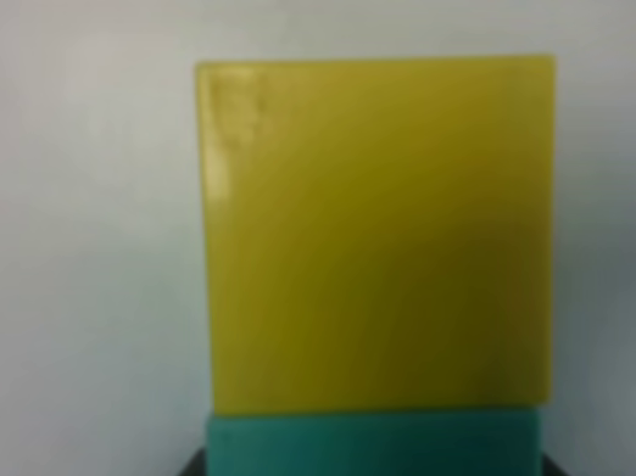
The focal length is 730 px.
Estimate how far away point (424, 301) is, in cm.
9.1
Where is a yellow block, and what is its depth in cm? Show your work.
Pixel: (378, 189)
Edge pixels: (375, 61), (383, 409)
Apparent span = sqrt((383 - 375)^2 + (409 - 61)^2) = 348 px
Actual span: about 4.2 cm
Distance from the camera = focal length * actual span / apparent span = 730 * 4.2 / 348 = 8.8 cm
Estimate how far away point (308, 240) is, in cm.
8.9
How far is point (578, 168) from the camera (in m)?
0.123
